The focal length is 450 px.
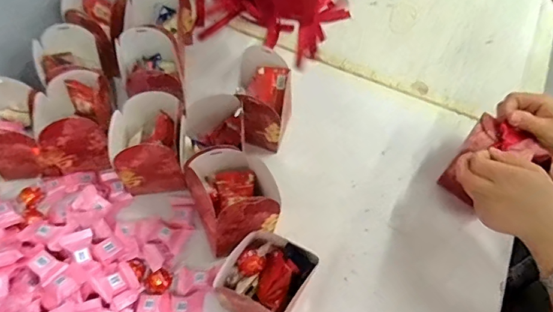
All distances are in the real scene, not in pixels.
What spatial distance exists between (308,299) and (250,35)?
438 millimetres

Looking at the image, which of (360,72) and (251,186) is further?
(360,72)

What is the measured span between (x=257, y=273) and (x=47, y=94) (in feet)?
1.133

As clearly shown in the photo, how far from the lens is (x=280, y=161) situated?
2.137 feet

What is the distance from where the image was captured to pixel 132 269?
1.780 ft

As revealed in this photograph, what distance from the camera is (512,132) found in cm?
57.2

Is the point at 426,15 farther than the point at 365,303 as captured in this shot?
Yes

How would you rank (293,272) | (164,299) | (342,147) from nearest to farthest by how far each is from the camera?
1. (293,272)
2. (164,299)
3. (342,147)

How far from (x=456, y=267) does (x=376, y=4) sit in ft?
1.576

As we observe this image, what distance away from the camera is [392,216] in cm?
61.0

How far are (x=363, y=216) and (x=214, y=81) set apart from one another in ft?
1.006

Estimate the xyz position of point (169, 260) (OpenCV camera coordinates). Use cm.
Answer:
(-13.3, 13.0, 56.3)

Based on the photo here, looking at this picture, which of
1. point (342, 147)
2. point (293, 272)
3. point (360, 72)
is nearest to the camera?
point (293, 272)

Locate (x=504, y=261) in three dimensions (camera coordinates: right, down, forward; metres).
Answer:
(0.295, 0.137, 0.596)

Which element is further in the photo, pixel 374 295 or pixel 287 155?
pixel 287 155

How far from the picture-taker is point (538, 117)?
1.891 feet

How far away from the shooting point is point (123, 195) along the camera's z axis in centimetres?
59.7

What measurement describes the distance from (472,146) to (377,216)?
0.148m

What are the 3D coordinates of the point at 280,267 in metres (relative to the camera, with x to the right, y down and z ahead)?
(0.004, 0.119, 0.487)

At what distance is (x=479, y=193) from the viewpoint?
0.532m

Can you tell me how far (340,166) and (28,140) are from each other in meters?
0.407

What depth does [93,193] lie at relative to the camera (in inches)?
22.18

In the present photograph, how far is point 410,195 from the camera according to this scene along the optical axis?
626mm
